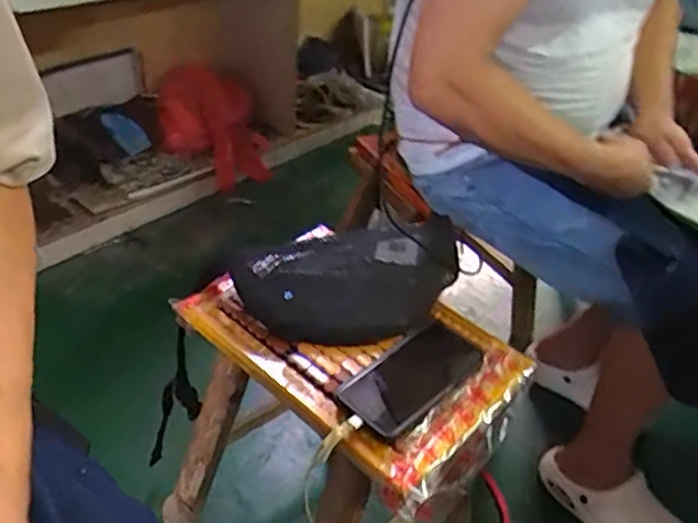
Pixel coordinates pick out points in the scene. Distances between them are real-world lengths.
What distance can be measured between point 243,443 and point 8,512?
0.811 meters

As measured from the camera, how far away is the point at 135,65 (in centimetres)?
174.6

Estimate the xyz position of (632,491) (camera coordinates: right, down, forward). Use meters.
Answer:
(0.470, 0.381, 1.039)

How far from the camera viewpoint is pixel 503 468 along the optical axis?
1189 mm

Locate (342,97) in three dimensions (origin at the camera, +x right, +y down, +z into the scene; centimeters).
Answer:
(-2.1, -52.5, 200.5)

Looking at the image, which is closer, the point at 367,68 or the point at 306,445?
the point at 306,445

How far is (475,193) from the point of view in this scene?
95.9 centimetres

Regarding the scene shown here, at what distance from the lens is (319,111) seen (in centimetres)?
202.4

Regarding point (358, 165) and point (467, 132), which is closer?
point (467, 132)

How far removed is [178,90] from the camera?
173.5cm

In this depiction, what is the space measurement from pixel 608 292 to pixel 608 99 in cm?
27.0

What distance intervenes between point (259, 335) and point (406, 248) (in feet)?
0.680

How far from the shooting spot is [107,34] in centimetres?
173.7

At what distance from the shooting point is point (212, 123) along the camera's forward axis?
1709 mm

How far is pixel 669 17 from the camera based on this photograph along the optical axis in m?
0.823

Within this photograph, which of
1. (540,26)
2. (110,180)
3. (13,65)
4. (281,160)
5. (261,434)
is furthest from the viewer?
(281,160)

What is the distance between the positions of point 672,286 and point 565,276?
148 millimetres

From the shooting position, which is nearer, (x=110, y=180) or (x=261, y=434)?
(x=261, y=434)

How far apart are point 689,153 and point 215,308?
676mm

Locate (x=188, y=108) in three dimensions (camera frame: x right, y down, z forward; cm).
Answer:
(-43.6, -41.6, 170.3)

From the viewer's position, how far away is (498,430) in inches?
29.81

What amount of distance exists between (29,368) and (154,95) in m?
1.507

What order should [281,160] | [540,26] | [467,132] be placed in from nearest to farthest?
[467,132]
[540,26]
[281,160]
